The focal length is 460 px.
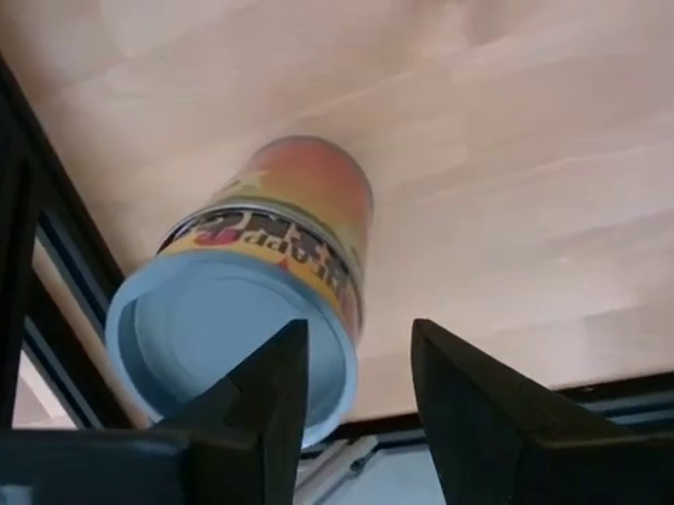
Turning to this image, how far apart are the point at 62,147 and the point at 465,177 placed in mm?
211

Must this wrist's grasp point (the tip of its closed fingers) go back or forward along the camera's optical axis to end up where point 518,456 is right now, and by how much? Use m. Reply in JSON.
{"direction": "back", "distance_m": 0.049}

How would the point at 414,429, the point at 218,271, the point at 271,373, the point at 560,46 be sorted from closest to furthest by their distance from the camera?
the point at 271,373, the point at 218,271, the point at 560,46, the point at 414,429

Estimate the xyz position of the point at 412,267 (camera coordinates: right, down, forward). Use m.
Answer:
(0.040, 0.008, 0.248)

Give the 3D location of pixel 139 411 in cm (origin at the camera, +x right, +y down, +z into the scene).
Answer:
(-14.5, 11.7, 32.5)

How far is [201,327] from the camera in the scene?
13.0 cm

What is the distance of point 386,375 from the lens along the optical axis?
28.6 centimetres

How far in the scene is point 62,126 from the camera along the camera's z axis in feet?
0.76

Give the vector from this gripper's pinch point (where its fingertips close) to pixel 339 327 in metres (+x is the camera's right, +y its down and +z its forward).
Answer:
(-0.004, -0.001, 0.004)

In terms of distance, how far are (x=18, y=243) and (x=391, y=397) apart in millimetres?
227

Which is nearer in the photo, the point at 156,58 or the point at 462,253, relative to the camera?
the point at 156,58

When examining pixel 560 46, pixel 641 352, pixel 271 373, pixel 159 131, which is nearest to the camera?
pixel 271 373

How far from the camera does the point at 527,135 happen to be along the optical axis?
0.686 feet

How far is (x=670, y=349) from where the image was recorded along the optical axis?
25.6 centimetres

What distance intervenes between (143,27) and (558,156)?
19.9 cm

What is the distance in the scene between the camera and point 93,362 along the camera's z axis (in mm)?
309

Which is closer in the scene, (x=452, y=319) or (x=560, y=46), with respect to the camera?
(x=560, y=46)

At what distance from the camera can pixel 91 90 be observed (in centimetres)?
22.0

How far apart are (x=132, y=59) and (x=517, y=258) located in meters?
0.21

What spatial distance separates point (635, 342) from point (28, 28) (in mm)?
353

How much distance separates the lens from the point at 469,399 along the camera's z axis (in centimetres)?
7.4

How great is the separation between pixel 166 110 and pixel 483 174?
0.16m

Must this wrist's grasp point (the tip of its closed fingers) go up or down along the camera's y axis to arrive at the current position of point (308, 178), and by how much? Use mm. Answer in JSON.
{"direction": "up", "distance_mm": 47}

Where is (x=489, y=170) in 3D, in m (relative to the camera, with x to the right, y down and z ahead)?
(0.072, -0.039, 0.219)

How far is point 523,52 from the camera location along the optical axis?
0.19 metres

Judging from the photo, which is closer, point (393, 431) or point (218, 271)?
point (218, 271)

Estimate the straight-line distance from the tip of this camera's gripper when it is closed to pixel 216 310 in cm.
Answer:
4.2
